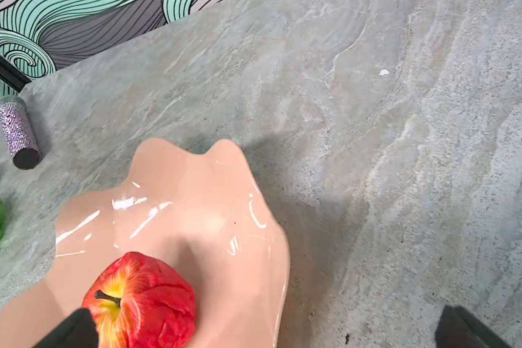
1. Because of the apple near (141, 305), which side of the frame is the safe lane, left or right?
right
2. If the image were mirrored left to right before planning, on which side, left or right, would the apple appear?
right
